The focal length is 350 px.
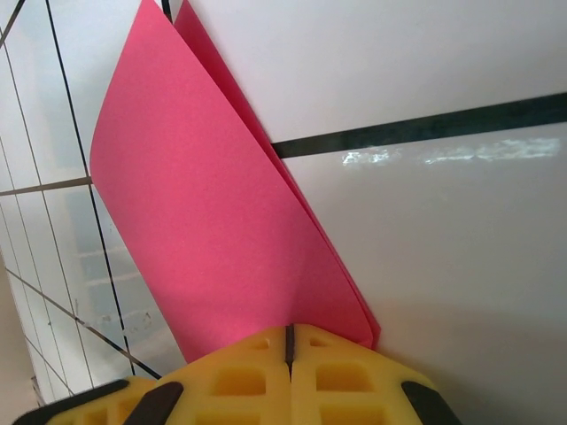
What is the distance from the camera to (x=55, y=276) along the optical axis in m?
0.28

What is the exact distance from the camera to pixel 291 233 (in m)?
0.09

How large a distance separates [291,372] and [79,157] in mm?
167

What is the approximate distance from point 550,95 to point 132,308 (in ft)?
0.60

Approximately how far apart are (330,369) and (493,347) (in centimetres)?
3.0

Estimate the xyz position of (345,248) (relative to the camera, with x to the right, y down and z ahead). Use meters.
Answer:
(0.014, 0.007, 0.077)

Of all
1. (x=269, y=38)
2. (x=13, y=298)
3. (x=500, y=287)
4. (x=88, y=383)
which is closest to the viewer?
(x=500, y=287)

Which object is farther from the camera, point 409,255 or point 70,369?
point 70,369

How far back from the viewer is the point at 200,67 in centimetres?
9.5

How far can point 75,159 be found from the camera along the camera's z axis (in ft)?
0.61

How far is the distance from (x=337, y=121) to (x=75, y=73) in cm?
14.5

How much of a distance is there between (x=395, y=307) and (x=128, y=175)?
0.376 ft

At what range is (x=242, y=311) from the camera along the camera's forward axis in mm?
110

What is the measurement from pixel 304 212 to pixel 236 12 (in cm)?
5.1

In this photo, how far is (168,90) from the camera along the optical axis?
0.11 meters

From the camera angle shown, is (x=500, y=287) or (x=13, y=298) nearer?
(x=500, y=287)

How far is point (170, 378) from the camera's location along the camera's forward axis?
0.216 feet

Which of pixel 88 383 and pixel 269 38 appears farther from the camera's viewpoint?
pixel 88 383

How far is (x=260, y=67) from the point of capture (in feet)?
0.27

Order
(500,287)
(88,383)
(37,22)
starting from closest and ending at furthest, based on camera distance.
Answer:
(500,287), (37,22), (88,383)

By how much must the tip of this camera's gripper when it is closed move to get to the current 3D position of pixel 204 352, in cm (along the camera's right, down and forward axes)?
(-3.2, 1.8, 4.0)

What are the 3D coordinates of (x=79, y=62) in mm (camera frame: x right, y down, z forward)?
(-91, -68, 154)

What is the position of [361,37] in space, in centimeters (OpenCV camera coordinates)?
(1.4, -3.3, 6.4)

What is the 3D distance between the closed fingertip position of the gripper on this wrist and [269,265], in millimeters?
22

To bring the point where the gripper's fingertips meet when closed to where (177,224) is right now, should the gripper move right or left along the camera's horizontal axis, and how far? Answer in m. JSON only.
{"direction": "left", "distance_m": 0.039}

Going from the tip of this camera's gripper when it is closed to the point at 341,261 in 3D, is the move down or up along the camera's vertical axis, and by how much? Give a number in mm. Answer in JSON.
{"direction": "up", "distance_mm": 24}

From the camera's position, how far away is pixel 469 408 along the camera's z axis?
6.6cm
